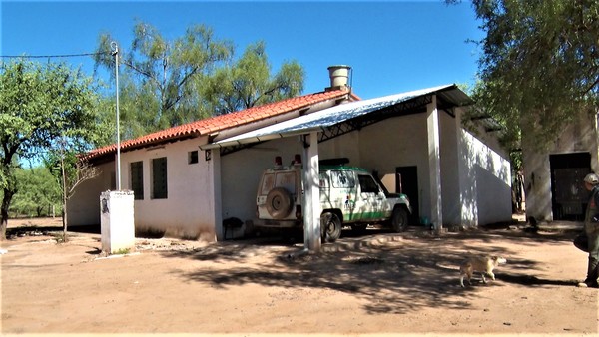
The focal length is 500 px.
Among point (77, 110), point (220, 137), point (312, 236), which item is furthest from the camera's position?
point (77, 110)

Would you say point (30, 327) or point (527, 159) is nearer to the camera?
point (30, 327)

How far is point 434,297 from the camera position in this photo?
7012 mm

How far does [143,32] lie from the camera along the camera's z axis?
95.0ft

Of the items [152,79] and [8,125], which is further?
[152,79]

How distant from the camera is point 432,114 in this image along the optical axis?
15.0 m

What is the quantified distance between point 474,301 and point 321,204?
19.2 ft

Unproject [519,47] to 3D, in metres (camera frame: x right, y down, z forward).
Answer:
(4.91, -2.70, 11.05)

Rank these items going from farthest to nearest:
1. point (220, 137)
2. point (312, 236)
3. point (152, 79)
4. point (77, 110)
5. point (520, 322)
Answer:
point (152, 79), point (77, 110), point (220, 137), point (312, 236), point (520, 322)

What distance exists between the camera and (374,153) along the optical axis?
1872 centimetres

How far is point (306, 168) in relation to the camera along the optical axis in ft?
37.1

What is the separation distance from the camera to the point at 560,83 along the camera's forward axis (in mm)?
10992

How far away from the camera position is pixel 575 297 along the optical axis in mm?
6637

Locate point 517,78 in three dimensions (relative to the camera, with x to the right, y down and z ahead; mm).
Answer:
(5091, -2109, 11562)

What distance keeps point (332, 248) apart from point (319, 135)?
5138 mm

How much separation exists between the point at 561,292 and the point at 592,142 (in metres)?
9.86

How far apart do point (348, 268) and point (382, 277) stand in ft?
3.57

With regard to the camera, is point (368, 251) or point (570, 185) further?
point (570, 185)

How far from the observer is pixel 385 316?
614 cm

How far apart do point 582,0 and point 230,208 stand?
9896mm

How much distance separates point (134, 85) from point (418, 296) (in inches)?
982

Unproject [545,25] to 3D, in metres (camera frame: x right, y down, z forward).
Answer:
(4.75, -2.77, 9.56)

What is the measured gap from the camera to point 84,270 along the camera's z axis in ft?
33.5
